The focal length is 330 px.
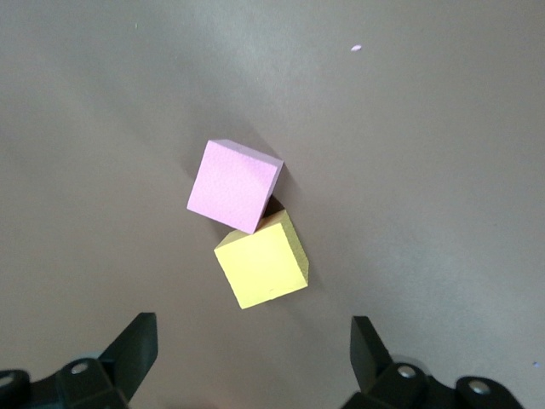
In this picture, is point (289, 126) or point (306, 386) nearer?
point (289, 126)

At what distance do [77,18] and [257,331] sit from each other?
36.4 centimetres

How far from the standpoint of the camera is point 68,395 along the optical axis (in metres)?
0.090

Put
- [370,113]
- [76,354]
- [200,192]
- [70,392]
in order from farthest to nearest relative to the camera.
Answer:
[76,354] → [370,113] → [200,192] → [70,392]

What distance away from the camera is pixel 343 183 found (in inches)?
12.54

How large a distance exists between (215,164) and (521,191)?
279mm

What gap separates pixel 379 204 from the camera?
318 millimetres

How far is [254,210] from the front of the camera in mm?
268

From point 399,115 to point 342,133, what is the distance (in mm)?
53

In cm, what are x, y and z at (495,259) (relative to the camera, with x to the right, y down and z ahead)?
(21.3, 5.0, 31.7)

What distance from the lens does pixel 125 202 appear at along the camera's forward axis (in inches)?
13.67

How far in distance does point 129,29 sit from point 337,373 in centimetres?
41.1

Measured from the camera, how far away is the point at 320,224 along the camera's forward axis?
1.080ft

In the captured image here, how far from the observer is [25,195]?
35.9 centimetres

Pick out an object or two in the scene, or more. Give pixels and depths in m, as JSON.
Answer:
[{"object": "loose yellow block", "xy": [261, 270], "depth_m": 0.281}, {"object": "pink block", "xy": [234, 185], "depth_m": 0.266}]

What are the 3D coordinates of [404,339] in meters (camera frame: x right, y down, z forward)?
(0.136, 0.137, 0.343)

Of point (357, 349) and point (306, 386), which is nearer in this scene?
point (357, 349)

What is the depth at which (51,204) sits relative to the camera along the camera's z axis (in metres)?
0.357
